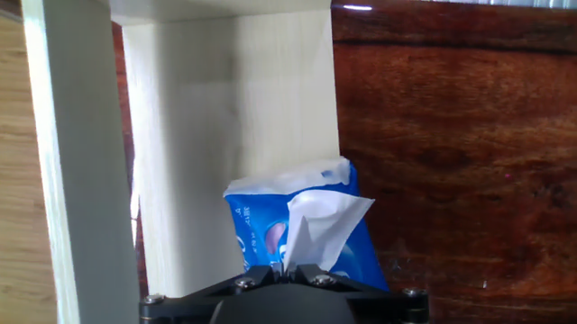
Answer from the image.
| 3D distance between the point at (x=492, y=202) and the point at (x=397, y=126) (mm) | 173 |
| measured depth of the point at (x=270, y=97) (mm) | 325 |
| the point at (x=69, y=246) depth estimate (mm) | 221 |
| the point at (x=139, y=22) camera depth (mm) | 320 |
